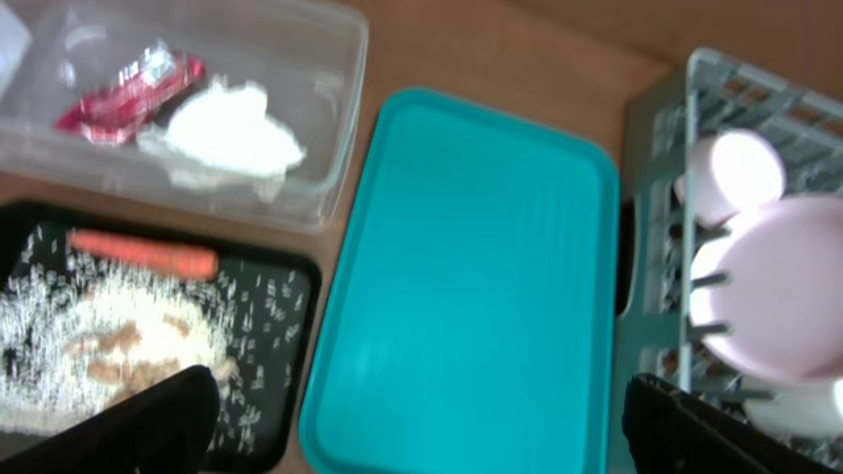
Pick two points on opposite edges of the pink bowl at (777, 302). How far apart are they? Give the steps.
True size ≈ 17.8 cm
Opposite edges: (766, 204), (766, 379)
Apparent size = 379 - 204 = 175 px
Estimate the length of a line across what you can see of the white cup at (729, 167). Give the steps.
True size ≈ 8.7 cm
Opposite edges: (716, 136), (747, 209)
Apparent size = sqrt((747 - 716)^2 + (209 - 136)^2) = 79 px
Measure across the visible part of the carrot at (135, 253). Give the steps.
True size ≈ 13.1 cm
Opposite edges: (70, 243), (216, 266)
Apparent size = sqrt((216 - 70)^2 + (266 - 243)^2) = 148 px
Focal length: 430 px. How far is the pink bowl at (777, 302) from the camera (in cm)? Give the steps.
Distance from the camera = focal length * true size / apparent size = 430 * 17.8 / 175 = 43.7 cm
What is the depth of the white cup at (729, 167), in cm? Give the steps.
Distance from the camera = focal length * true size / apparent size = 430 * 8.7 / 79 = 47.4 cm
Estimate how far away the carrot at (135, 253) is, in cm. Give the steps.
Distance from the camera = focal length * true size / apparent size = 430 * 13.1 / 148 = 38.1 cm
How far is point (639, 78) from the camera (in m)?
0.608
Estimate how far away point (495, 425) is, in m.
0.423
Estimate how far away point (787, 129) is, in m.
0.564
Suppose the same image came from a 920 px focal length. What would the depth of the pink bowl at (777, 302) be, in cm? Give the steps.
Distance from the camera = focal length * true size / apparent size = 920 * 17.8 / 175 = 93.6 cm
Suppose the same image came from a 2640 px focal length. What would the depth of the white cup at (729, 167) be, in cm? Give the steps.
Distance from the camera = focal length * true size / apparent size = 2640 * 8.7 / 79 = 290.7 cm
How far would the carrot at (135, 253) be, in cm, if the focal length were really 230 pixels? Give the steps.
Distance from the camera = focal length * true size / apparent size = 230 * 13.1 / 148 = 20.4 cm
